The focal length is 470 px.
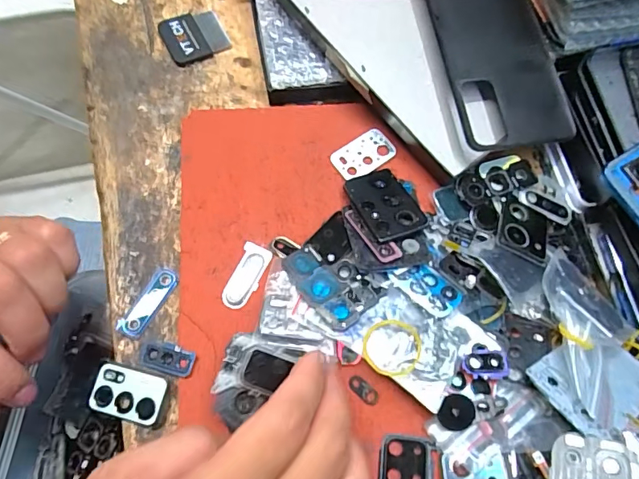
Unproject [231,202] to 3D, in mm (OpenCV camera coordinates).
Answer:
(-51, -22, 279)

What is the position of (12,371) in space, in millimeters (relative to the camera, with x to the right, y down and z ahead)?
(-145, 62, 227)

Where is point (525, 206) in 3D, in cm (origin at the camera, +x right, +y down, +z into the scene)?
(12.1, -2.0, 27.3)

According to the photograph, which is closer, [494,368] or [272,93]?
[494,368]

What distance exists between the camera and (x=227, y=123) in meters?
0.301

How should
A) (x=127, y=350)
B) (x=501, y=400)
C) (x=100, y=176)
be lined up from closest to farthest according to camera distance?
(x=501, y=400), (x=127, y=350), (x=100, y=176)

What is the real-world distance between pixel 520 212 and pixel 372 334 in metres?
0.116

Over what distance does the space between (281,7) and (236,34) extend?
0.140 feet

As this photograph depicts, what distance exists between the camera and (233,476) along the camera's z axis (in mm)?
170

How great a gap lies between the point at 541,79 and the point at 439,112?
0.213ft

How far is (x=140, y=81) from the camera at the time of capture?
0.310 m

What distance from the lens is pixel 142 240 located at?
274 millimetres

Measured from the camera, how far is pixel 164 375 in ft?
0.796

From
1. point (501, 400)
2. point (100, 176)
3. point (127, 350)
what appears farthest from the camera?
point (100, 176)

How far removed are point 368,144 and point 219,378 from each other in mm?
164

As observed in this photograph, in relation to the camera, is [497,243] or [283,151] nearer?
[497,243]

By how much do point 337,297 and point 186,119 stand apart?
0.154 meters

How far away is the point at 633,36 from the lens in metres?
0.283

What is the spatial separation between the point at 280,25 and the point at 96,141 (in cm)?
13.7

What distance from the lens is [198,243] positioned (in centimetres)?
26.9

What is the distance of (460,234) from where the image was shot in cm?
26.9

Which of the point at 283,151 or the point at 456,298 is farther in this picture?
the point at 283,151

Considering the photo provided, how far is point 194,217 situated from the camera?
0.275 metres
